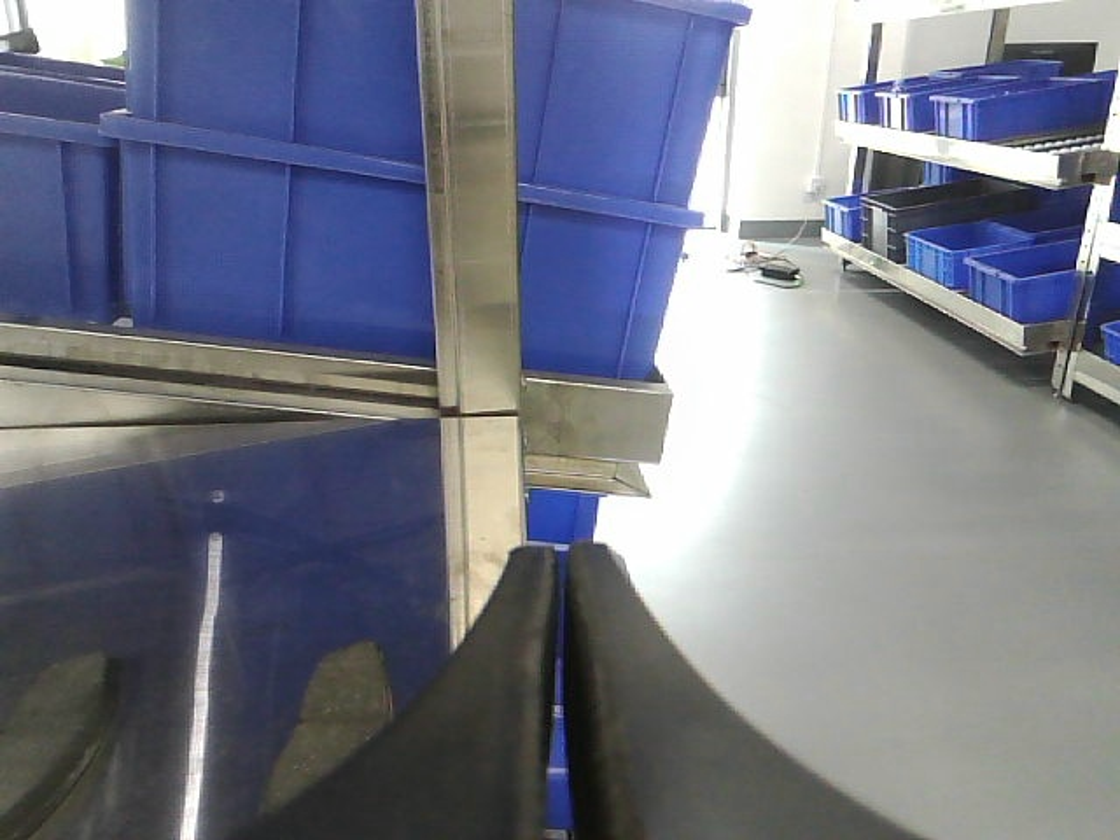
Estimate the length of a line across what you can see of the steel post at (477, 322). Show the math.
Actual size: about 6.2 cm
Opposite edges: (435, 324), (519, 322)
Apparent size = sqrt((519 - 435)^2 + (324 - 322)^2) = 84 px
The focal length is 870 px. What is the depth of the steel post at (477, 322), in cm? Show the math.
Depth = focal length * actual size / apparent size = 870 * 6.2 / 84 = 64.2 cm
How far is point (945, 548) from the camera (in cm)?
209.8
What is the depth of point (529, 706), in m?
0.080
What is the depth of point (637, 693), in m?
0.080
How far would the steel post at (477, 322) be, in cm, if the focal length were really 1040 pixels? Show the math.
Depth = focal length * actual size / apparent size = 1040 * 6.2 / 84 = 76.8 cm
